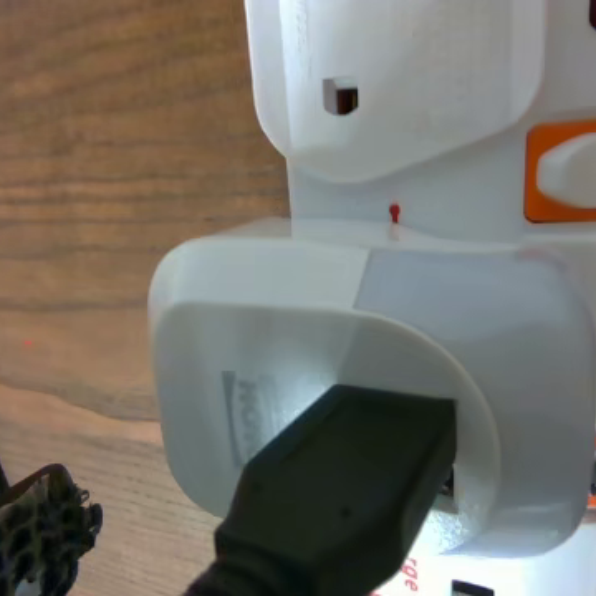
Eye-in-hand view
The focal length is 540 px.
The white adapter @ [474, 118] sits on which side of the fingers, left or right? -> right
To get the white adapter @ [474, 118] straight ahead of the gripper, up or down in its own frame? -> up
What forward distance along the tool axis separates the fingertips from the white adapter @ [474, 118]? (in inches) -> 0.6 inches
